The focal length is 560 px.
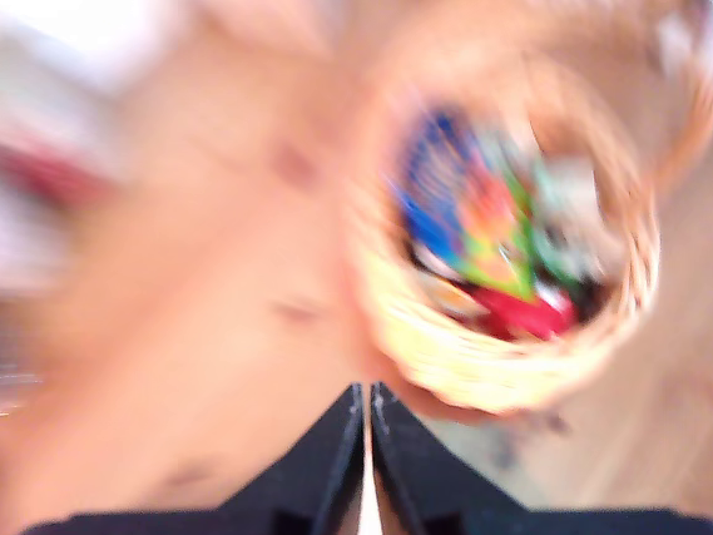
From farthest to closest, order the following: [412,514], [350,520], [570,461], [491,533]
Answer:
[570,461] > [350,520] > [412,514] > [491,533]

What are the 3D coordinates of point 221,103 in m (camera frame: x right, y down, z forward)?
(-0.127, -0.154, 0.533)

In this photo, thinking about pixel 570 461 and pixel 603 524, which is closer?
pixel 603 524

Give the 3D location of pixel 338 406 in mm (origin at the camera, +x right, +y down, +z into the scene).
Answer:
(-4, 29, 116)

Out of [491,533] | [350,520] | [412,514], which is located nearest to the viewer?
[491,533]

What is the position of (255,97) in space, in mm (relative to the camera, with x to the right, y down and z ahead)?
(-96, -161, 538)

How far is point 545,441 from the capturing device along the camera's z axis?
1.491 feet

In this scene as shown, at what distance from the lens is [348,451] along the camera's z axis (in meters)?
0.10

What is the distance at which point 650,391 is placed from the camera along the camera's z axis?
0.47 meters

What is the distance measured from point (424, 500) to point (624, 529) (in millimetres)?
32

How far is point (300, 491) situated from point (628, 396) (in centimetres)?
45.2

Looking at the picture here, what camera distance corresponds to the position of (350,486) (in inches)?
4.16

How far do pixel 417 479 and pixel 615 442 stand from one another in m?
0.43

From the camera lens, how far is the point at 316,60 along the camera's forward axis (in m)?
0.55

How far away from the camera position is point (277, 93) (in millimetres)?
540

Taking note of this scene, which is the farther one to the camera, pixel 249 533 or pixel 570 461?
pixel 570 461

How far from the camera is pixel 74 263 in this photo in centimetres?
47.7

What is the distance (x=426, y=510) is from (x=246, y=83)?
521mm

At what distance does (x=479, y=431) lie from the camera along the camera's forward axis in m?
0.46

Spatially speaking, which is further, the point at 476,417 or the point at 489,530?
the point at 476,417

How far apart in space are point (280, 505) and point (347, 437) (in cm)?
2.5

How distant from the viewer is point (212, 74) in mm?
540
